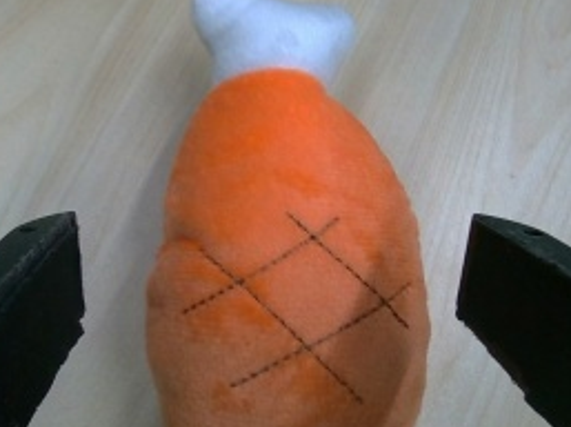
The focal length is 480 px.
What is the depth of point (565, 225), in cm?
16.7
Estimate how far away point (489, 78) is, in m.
0.181
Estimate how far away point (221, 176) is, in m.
0.117
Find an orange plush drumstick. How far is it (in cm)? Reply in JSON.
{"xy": [289, 314], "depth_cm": 10.5}
